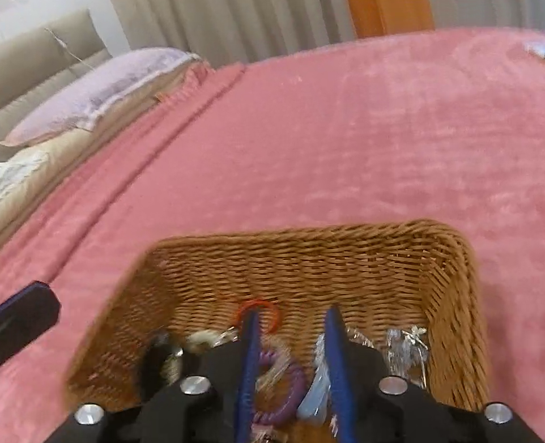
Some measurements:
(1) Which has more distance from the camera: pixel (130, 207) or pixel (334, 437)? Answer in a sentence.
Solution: Pixel (130, 207) is further.
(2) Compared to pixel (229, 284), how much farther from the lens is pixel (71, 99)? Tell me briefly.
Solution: Something like 562 mm.
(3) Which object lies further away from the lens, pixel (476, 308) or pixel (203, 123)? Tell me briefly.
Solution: Pixel (203, 123), by depth.
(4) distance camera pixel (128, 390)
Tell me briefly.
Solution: Estimated at 254 mm.
